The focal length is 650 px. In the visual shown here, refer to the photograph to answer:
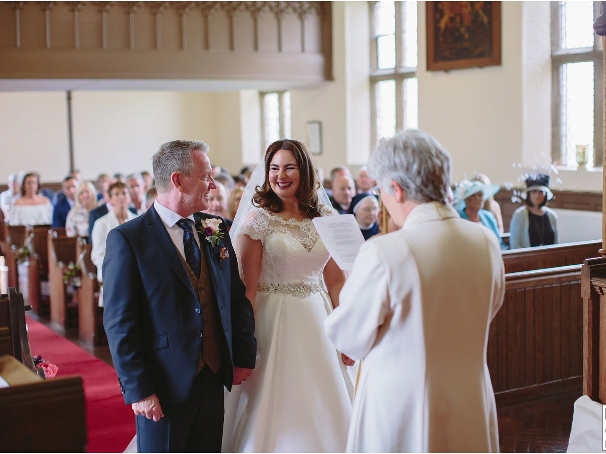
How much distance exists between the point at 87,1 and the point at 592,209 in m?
8.43

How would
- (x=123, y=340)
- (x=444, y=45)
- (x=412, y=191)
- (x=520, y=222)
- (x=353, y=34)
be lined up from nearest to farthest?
(x=412, y=191) → (x=123, y=340) → (x=520, y=222) → (x=444, y=45) → (x=353, y=34)

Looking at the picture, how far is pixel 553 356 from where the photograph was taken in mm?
4739

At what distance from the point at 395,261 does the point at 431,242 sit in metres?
0.12

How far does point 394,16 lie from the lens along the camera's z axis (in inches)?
482

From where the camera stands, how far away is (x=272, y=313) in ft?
9.45

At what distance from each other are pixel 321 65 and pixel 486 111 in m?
4.02

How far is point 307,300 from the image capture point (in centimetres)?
294

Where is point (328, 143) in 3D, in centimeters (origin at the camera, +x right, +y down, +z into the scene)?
(53, -171, 1342)

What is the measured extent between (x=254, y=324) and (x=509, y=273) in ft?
10.3

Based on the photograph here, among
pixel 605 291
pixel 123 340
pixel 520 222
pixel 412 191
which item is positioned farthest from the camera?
pixel 520 222

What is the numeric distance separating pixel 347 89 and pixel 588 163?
17.2 feet

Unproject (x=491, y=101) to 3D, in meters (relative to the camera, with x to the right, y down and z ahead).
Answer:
(2.87, -1.91, 9.90)

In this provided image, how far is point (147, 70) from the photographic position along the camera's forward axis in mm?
11167

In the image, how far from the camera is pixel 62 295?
7.09m

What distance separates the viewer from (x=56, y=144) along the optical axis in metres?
15.7

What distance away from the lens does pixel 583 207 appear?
338 inches

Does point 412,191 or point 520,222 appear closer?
point 412,191

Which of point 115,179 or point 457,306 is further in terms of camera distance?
point 115,179

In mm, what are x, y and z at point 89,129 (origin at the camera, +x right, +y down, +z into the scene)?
(-5209, -2380, 16044)

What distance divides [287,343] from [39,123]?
1427cm

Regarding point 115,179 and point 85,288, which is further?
point 115,179

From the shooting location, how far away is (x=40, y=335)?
6730 mm
